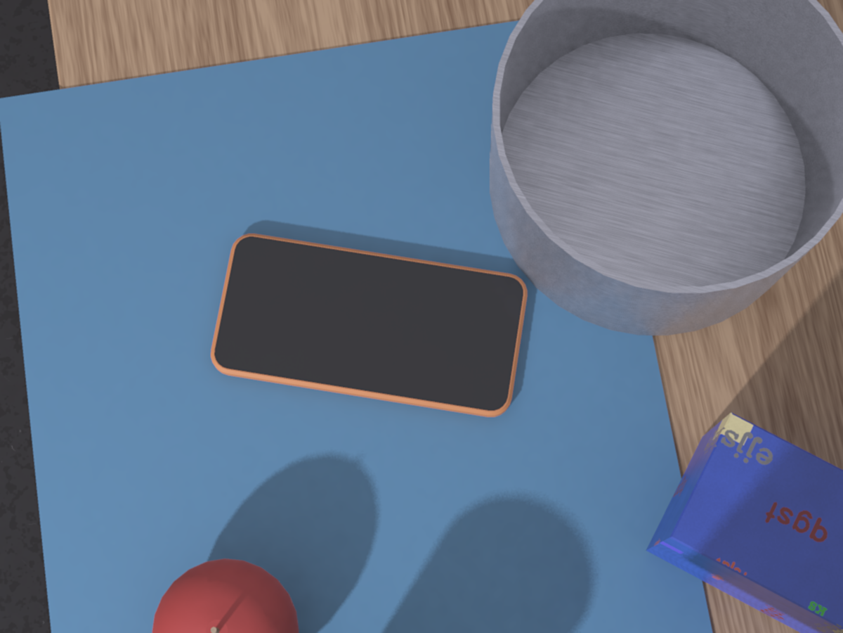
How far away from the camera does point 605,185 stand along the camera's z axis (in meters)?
0.76

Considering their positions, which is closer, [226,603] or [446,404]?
[226,603]

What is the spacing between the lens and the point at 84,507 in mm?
720

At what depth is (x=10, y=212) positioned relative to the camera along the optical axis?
29.75 inches

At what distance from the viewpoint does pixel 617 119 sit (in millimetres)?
763

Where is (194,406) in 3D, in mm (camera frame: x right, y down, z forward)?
(-112, 45, 732)

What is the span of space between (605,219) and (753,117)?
0.312ft

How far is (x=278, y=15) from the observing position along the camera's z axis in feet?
2.57

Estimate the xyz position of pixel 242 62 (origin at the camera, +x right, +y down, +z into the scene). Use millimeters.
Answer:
(-94, -133, 775)

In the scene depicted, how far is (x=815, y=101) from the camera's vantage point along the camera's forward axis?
723 mm

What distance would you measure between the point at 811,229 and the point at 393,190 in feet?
0.69

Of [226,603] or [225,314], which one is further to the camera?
[225,314]

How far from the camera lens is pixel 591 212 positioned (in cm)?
75.1

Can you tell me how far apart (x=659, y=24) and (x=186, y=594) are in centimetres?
37.3

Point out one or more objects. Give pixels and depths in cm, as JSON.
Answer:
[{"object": "phone", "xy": [370, 325], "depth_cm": 73.3}]

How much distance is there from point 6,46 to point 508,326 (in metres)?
0.88

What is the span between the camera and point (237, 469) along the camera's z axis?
0.72m

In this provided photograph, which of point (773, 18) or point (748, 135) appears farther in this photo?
point (748, 135)
